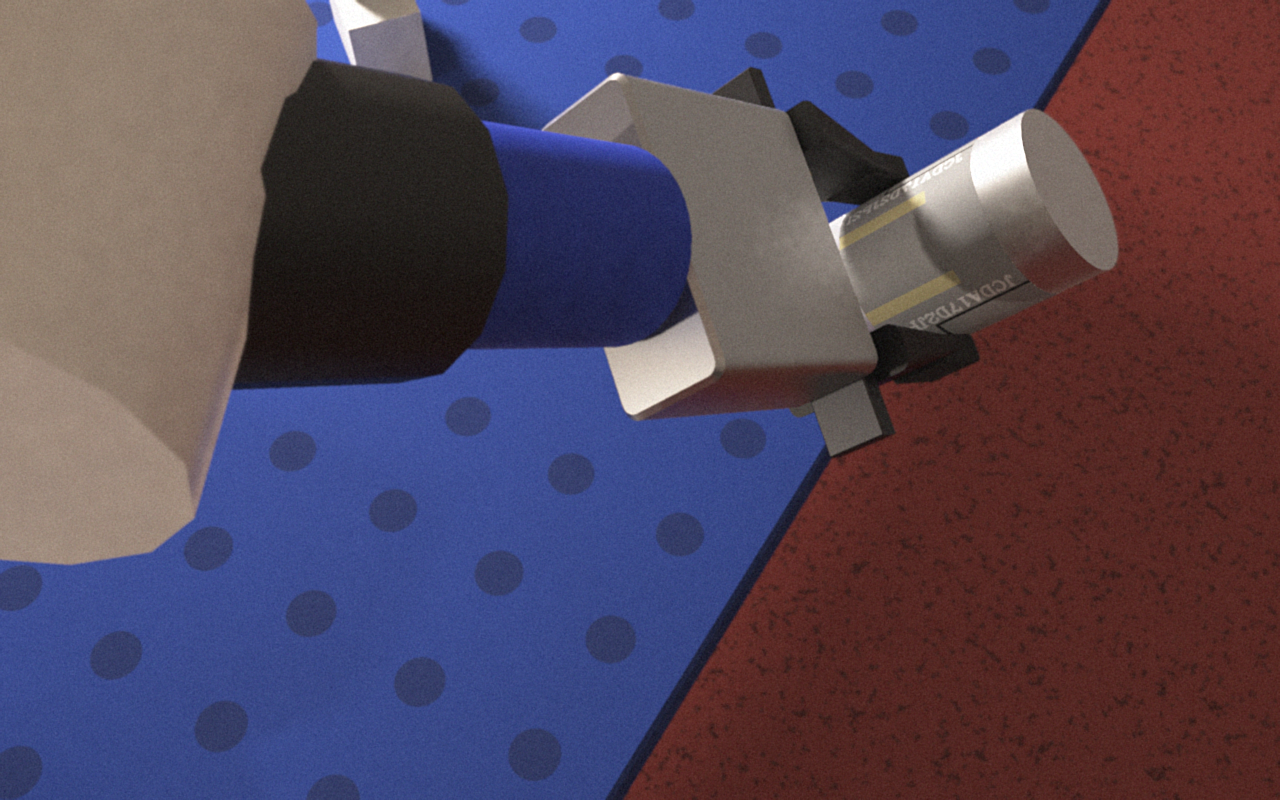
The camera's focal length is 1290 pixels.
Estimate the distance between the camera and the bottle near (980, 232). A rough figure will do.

34 centimeters.

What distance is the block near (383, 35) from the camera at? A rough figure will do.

62 centimeters.

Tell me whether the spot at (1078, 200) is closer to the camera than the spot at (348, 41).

Yep.

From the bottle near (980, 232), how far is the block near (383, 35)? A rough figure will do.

38 centimeters.

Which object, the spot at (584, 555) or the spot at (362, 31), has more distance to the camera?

The spot at (362, 31).

